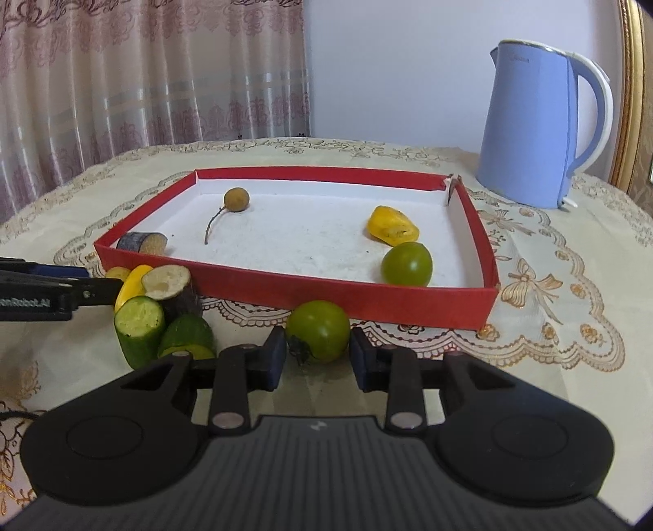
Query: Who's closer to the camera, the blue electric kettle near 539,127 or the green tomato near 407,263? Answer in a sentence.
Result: Between the blue electric kettle near 539,127 and the green tomato near 407,263, the lens is nearest to the green tomato.
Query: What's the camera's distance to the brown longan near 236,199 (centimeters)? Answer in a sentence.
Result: Relative to the camera, the brown longan near 236,199 sits at a depth of 30.4 cm.
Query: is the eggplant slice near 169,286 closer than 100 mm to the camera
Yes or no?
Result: No
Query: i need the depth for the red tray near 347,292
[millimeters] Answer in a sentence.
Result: The red tray near 347,292 appears at a camera distance of 169 mm.
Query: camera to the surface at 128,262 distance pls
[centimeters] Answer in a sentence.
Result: Looking through the camera, the surface at 128,262 is about 20.3 cm away.
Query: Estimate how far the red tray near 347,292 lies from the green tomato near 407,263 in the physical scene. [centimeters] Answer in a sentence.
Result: The 3D distance between the green tomato near 407,263 and the red tray near 347,292 comes to 4.5 cm.
